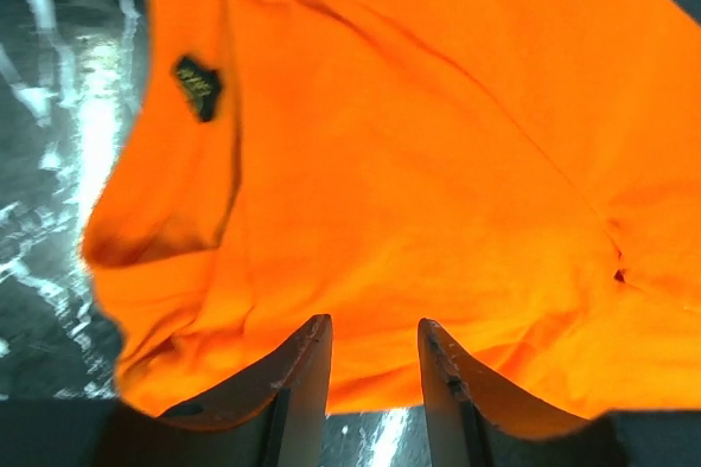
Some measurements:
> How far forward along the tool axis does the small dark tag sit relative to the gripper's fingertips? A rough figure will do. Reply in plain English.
The axial distance from the jaws to the small dark tag is 60mm.
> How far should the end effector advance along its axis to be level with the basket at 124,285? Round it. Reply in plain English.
I don't see the basket anywhere in the frame.
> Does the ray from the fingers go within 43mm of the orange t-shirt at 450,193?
Yes.
